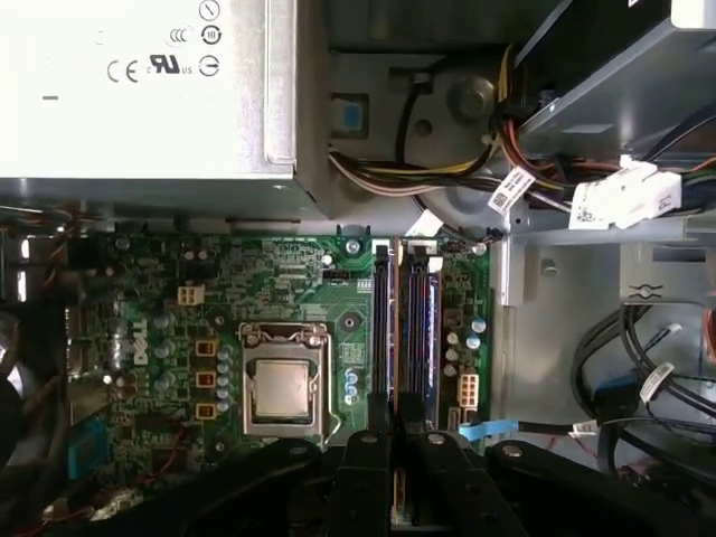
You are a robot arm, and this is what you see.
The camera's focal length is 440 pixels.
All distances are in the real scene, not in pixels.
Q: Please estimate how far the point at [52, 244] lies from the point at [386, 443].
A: 20.4cm
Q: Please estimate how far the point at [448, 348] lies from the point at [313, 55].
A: 16.5cm
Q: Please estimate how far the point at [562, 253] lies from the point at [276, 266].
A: 17.3cm
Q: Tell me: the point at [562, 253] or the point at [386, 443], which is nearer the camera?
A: the point at [386, 443]
